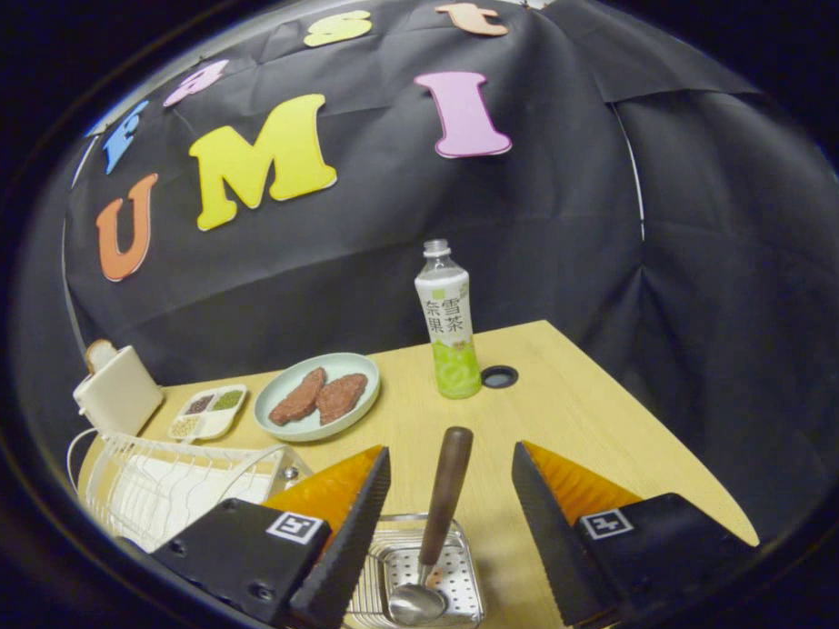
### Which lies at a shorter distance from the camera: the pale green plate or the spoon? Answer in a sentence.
The spoon is nearer the lens.

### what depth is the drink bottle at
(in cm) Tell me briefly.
About 31.5 cm.

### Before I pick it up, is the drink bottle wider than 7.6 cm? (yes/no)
no

